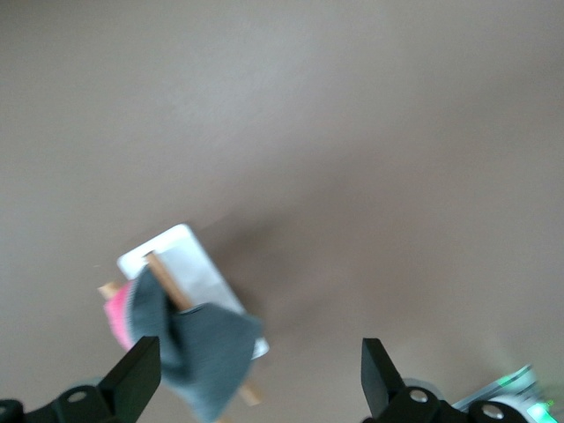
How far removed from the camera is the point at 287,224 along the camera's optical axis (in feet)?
1.626

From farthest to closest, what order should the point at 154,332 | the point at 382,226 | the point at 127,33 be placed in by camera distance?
the point at 382,226, the point at 127,33, the point at 154,332

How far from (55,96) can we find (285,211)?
0.327 meters

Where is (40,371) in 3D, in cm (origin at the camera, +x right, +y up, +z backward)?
(-36.0, -23.1, -50.0)

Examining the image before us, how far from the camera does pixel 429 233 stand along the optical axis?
20.71 inches

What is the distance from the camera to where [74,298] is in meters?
0.482

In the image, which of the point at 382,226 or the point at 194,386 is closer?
the point at 194,386

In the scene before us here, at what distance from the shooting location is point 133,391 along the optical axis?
4.87 inches

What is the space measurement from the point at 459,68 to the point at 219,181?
0.370 metres

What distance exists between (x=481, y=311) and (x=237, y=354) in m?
0.423

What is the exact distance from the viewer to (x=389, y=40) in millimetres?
456

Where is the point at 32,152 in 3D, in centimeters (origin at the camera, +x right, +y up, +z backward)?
(-32.4, 8.0, -43.4)

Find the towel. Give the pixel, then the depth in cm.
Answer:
(207, 353), 37.1 cm

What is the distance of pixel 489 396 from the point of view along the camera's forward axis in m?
0.612

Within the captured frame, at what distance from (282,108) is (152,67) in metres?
0.173

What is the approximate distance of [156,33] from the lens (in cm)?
42.0

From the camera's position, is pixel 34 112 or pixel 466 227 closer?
pixel 34 112

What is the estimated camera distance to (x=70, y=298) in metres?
0.481
